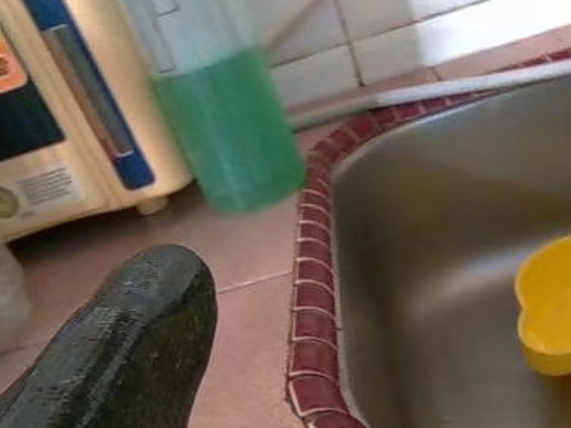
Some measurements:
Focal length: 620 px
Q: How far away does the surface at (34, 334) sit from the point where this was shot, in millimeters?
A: 307 mm.
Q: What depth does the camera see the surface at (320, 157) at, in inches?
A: Estimated at 15.7 in.
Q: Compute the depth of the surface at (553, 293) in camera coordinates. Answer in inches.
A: 14.3 in from the camera.
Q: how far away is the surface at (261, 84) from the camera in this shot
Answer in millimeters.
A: The surface at (261, 84) sits about 331 mm away.
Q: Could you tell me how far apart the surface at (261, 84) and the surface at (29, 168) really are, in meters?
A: Best guess: 0.132 m.
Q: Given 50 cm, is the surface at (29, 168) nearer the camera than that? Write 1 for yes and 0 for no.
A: 1
